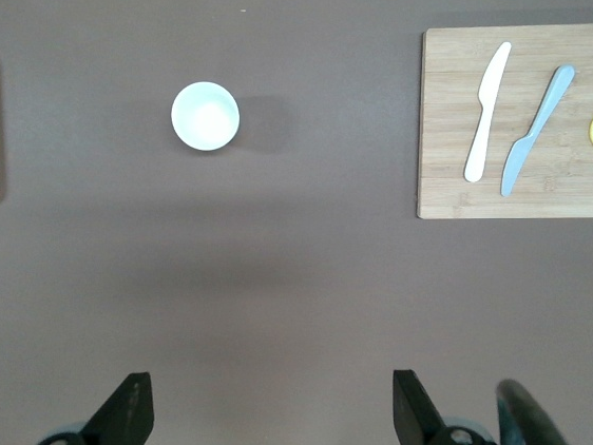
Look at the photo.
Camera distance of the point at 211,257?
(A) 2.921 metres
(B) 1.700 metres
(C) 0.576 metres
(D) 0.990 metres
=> (C)
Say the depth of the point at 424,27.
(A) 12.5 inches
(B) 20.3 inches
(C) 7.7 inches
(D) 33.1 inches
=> (B)
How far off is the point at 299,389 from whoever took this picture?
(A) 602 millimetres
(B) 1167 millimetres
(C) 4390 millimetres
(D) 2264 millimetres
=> (A)
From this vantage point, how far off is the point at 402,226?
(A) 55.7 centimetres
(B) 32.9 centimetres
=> (A)
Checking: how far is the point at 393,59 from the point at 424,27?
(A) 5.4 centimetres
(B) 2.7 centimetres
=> (A)
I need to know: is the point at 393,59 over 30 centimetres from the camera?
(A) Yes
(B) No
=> (A)
